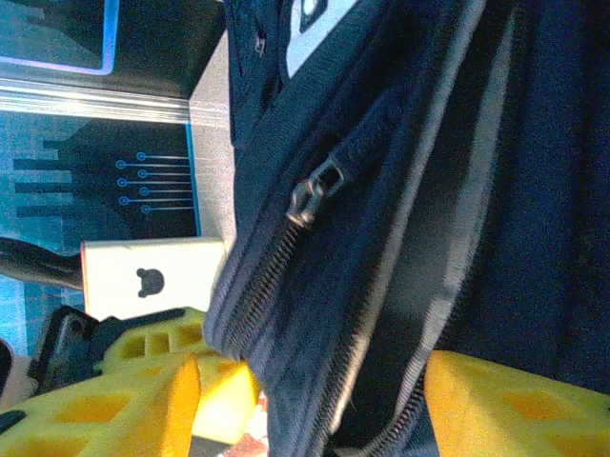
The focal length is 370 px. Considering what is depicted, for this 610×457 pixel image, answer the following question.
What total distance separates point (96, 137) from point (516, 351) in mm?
811

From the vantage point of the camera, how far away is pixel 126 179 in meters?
0.736

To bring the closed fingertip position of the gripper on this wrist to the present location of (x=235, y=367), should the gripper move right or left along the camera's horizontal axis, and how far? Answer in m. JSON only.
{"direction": "left", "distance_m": 0.028}

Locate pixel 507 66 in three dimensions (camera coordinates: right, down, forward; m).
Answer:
(0.050, -0.042, 0.092)

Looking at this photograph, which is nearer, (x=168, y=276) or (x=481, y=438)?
(x=481, y=438)

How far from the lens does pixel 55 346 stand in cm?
16.8

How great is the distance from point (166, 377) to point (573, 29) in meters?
0.120

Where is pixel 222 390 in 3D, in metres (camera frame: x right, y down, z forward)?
(-0.030, 0.057, 0.134)

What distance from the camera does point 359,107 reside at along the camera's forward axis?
0.357 feet

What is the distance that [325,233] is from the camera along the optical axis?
0.097m

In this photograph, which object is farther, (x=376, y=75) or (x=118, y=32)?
(x=118, y=32)

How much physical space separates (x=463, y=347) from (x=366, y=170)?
2.10 inches

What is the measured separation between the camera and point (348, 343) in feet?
0.287

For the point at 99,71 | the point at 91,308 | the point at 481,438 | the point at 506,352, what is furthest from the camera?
the point at 99,71

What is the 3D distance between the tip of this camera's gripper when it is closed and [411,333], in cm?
2.9

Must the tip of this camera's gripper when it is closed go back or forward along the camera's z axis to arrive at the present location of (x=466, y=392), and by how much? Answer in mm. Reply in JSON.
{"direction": "back", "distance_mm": 23}

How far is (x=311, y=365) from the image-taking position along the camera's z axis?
0.095 meters

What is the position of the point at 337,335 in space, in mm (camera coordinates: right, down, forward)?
(7, 24, 88)

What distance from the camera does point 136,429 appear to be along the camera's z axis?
62 mm

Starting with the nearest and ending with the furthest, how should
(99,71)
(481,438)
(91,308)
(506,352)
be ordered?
(481,438)
(506,352)
(91,308)
(99,71)

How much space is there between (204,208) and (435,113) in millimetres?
642

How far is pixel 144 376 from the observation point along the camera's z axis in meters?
0.077

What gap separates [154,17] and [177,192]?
332 millimetres

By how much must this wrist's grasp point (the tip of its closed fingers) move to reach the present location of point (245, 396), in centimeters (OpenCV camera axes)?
(-2.5, 2.8, 4.9)

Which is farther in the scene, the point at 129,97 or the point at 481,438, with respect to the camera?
the point at 129,97

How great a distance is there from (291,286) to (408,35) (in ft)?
0.263

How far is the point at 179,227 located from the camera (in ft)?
2.520
